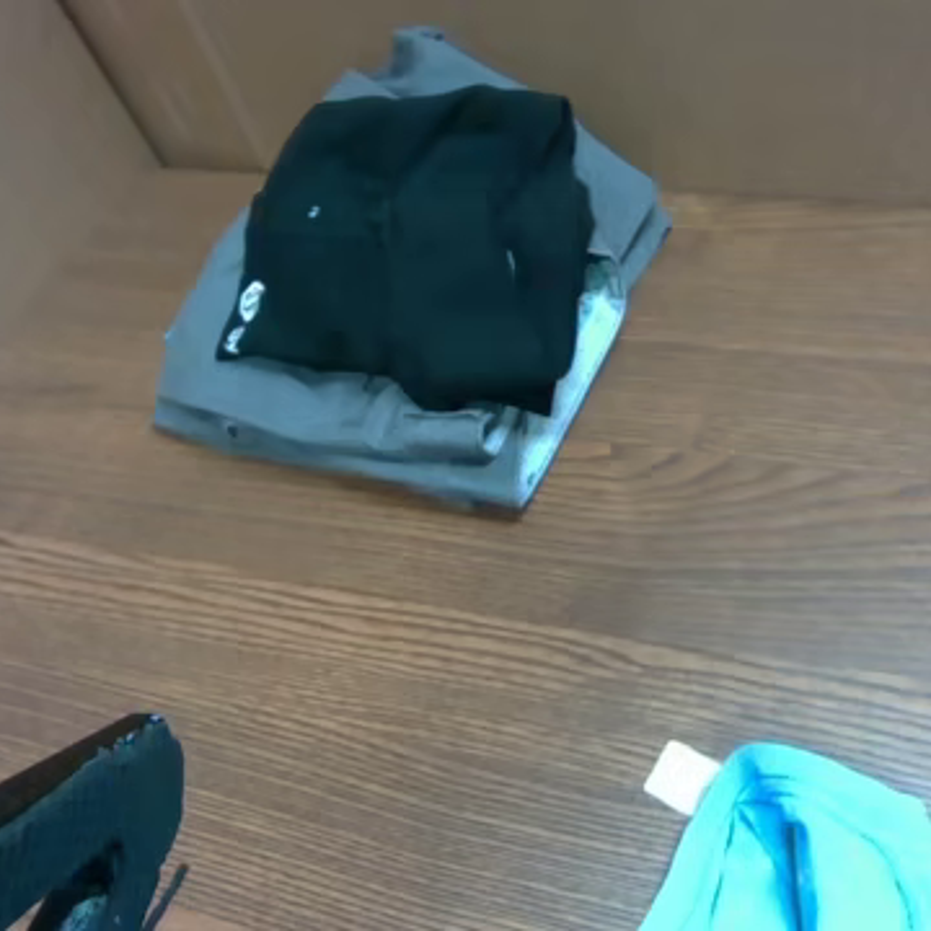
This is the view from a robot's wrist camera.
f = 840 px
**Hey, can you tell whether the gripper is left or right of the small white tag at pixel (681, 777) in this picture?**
left

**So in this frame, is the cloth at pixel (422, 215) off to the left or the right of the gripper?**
left

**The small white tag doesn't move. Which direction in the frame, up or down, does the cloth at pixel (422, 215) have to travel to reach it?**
down

